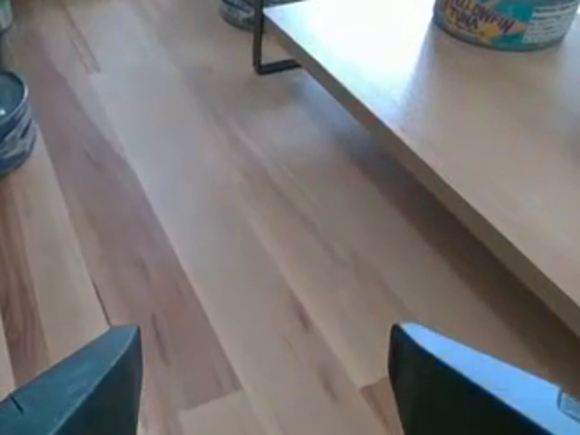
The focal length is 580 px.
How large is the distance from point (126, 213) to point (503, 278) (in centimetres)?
19.5

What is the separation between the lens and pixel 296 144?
14.34 inches

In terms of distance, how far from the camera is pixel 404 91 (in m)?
0.33

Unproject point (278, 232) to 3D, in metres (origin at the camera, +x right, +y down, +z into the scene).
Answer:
(-0.007, 0.008, 0.304)

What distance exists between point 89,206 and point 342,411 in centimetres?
17.3

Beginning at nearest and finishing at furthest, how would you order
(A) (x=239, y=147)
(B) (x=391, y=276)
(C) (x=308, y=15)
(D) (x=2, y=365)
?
(D) (x=2, y=365)
(B) (x=391, y=276)
(A) (x=239, y=147)
(C) (x=308, y=15)

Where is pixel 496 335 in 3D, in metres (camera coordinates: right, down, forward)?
(0.091, 0.053, 0.268)

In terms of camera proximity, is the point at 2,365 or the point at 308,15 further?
the point at 308,15

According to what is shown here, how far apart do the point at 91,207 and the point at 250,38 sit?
0.22 m

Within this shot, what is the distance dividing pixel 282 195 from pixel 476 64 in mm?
141

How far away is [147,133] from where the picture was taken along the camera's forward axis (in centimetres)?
36.0

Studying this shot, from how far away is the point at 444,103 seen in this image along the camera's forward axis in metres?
0.33

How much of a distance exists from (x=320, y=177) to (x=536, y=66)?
0.14m

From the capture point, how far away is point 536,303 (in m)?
0.28

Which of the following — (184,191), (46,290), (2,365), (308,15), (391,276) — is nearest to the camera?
(2,365)

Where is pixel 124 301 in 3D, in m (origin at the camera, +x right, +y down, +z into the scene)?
(-0.078, 0.039, 0.261)

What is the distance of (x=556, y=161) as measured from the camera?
29.3cm

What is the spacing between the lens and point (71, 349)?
0.784 ft

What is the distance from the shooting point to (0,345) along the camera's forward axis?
9.31 inches

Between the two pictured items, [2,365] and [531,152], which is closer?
[2,365]

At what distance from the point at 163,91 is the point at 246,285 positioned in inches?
7.28

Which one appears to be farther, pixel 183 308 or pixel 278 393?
pixel 183 308

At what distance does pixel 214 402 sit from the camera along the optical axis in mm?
228
